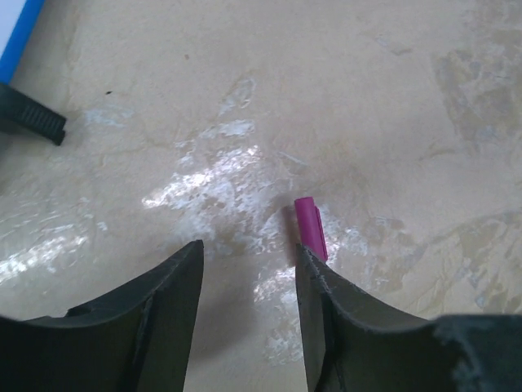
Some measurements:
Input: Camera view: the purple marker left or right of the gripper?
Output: right
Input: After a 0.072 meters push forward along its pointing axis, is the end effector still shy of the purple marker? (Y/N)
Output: N
